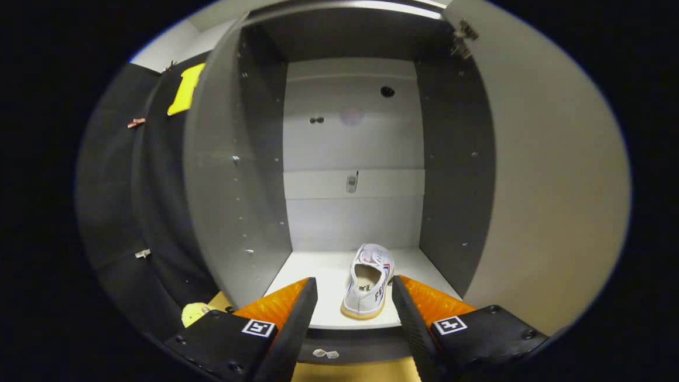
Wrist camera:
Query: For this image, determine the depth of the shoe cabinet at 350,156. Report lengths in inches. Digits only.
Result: 17.2
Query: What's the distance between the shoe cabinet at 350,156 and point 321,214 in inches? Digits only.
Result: 6.9
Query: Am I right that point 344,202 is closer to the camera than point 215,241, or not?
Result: no
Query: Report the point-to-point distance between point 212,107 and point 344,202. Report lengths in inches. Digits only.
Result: 14.1
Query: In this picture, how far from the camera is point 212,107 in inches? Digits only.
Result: 7.0
